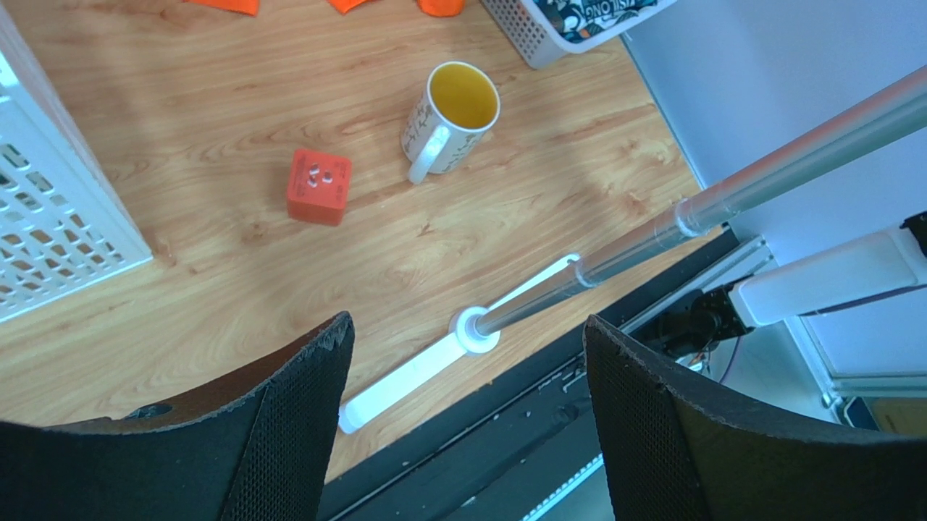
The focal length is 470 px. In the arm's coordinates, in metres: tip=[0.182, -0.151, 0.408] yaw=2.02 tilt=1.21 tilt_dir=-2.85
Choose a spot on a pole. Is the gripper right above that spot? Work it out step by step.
Pole: pixel (886, 116)
Where the gripper would land: (327, 384)
Offset right in the picture ≈ 0.141 m
Offset up in the picture ≈ 0.079 m
Picture right, in the arm's axes = (cos(yaw), sin(yaw)) = (cos(2.02), sin(2.02)) = (-0.434, 0.901)
Picture up, in the arm's axes = (-sin(yaw), cos(yaw)) = (-0.901, -0.434)
Move = offset right * picture right + offset up * picture up = 0.141 * (-0.434, 0.901) + 0.079 * (-0.901, -0.434) = (-0.132, 0.093) m
Target = tip + move = (0.182, -0.151) + (-0.132, 0.093) = (0.050, -0.058) m
Distance to move = sqrt((-0.132)^2 + 0.093^2) = 0.161 m
Lined up (within 0.02 m)? 0.161 >= 0.02, so no
